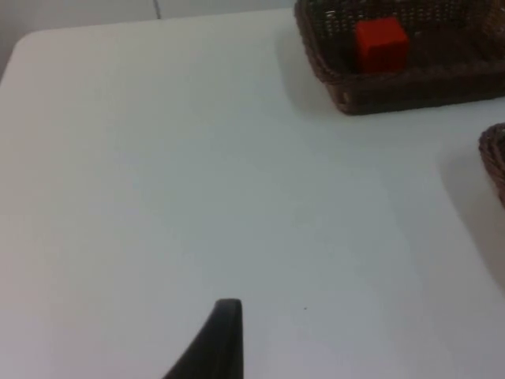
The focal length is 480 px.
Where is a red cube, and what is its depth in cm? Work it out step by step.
Pixel: (381, 39)
Endpoints: (357, 47), (407, 43)
Span in pixels = sqrt((407 - 357)**2 + (47 - 43)**2) = 50 px
True span ~ 5.7 cm
Depth = focal length * true span / span in pixels = 480 * 5.7 / 50 = 54.7 cm
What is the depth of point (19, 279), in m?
0.46
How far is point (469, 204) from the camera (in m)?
0.49
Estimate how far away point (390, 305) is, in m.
0.43
